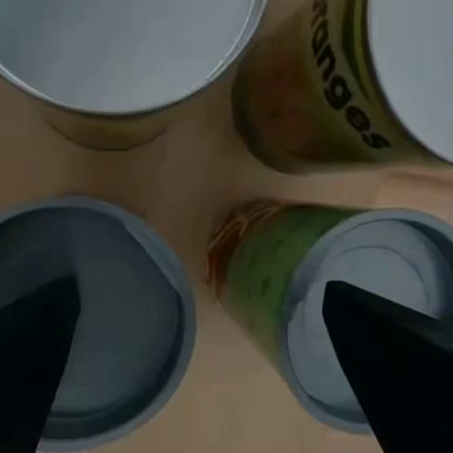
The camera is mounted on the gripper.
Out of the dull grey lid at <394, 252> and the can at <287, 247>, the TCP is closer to the can.
